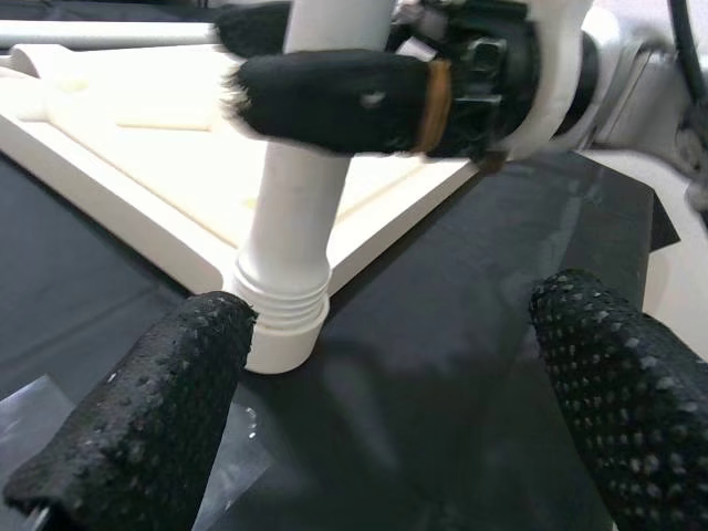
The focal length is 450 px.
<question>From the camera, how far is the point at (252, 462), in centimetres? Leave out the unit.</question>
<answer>19.7</answer>
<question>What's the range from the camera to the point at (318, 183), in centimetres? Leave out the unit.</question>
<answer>17.7</answer>
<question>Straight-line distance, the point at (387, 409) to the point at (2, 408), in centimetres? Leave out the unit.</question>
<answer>17.3</answer>
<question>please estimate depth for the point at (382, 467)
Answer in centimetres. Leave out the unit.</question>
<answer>21.0</answer>
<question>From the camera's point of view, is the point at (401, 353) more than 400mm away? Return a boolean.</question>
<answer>false</answer>
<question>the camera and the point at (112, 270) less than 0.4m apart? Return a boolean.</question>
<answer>true</answer>
